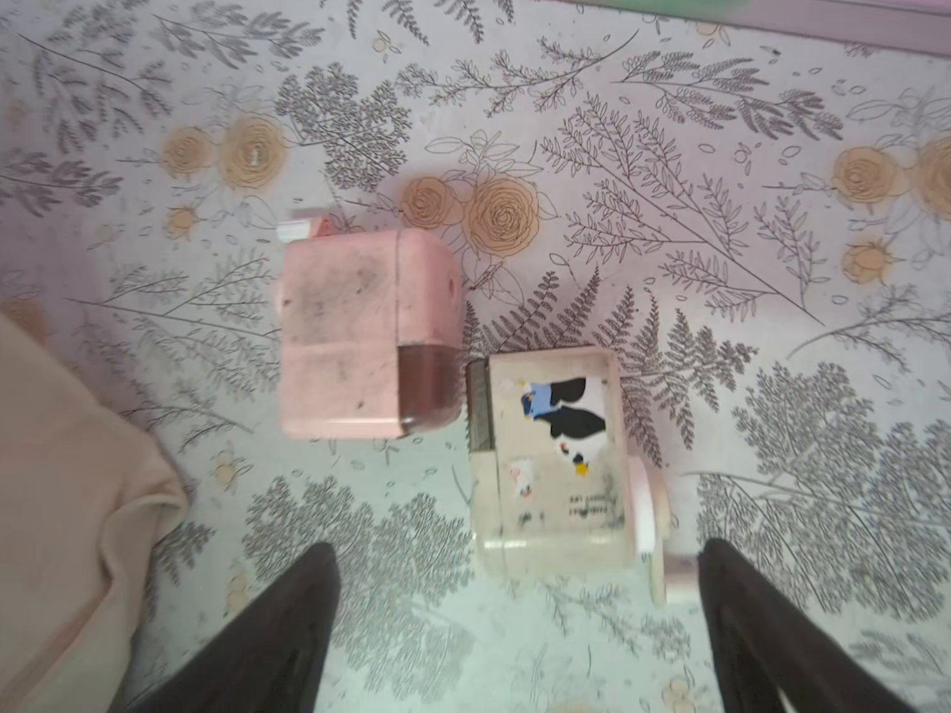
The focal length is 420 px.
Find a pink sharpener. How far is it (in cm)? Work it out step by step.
Position in the image: (364, 338)
Endpoints: (369, 232), (373, 438)
Size in the image = √((373 - 369)² + (438 - 232)²) = 206 px
True size ≈ 7.6 cm
Depth = focal length × true size / size in the image = 420 × 7.6 / 206 = 15.5 cm
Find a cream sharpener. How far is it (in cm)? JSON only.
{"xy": [546, 463], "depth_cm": 16.0}
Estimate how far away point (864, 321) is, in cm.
19.7
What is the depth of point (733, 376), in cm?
20.0
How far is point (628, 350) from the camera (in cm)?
20.7
